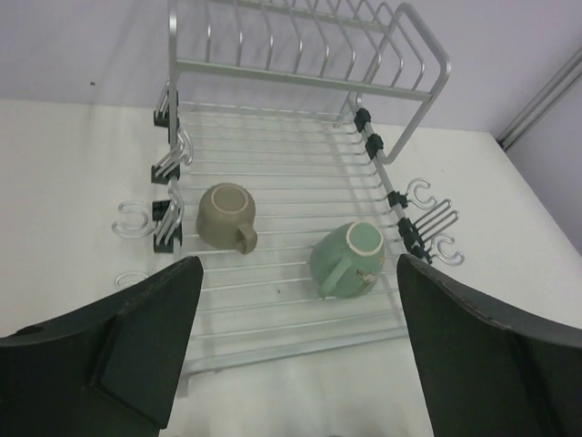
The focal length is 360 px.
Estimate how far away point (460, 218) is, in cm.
61.5
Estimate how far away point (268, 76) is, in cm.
35.6
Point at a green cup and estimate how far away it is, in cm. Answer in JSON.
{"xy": [350, 259], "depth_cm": 38.0}
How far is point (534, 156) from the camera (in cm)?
77.5
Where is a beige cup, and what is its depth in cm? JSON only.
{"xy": [227, 214], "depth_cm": 37.5}
